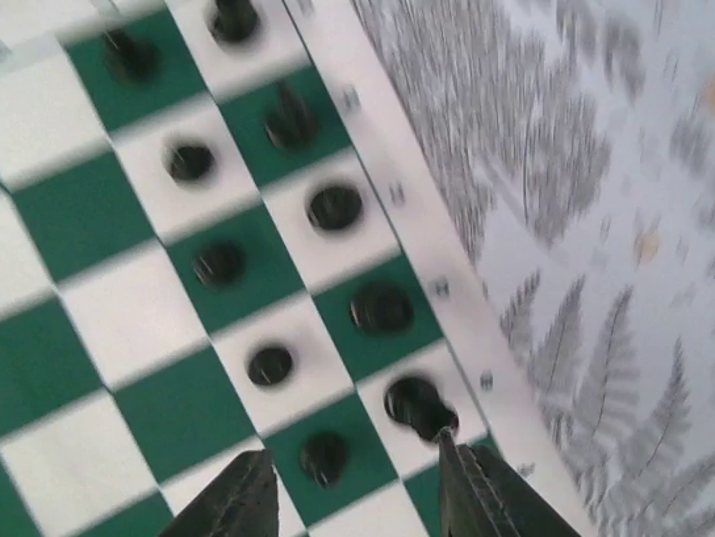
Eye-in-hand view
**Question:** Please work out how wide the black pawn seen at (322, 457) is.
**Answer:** 1.6 cm

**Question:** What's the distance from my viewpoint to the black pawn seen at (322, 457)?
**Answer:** 19.0 cm

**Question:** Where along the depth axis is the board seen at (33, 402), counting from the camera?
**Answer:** 18.3 cm

